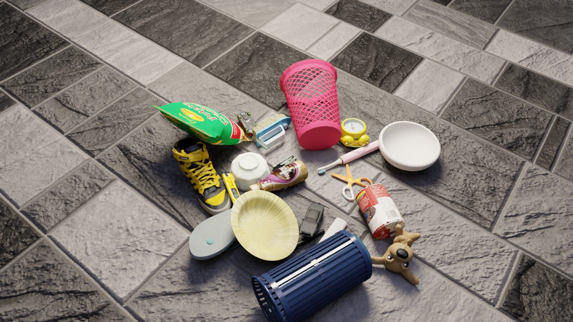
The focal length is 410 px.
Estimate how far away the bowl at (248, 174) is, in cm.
114.6
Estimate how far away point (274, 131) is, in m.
1.21
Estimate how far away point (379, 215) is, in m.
1.01
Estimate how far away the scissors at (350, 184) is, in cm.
115.8
